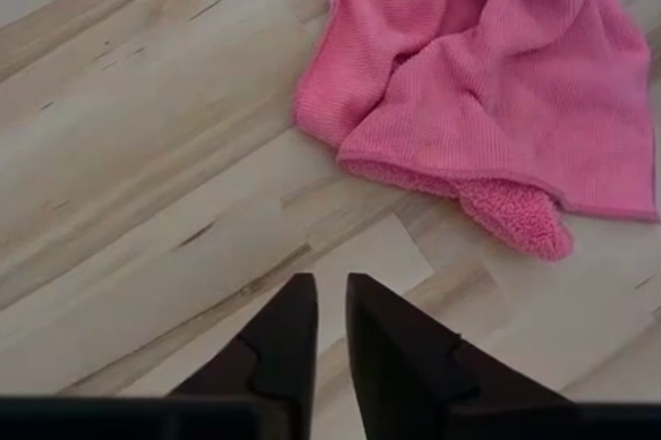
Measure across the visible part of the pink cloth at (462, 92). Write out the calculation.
Real span ≈ 20.4 cm
Endpoints: (298, 92), (646, 92)
Span in the image = 646 − 298 = 348 px
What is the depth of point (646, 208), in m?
0.29
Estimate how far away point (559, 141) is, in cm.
28.9
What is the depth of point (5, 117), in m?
0.28
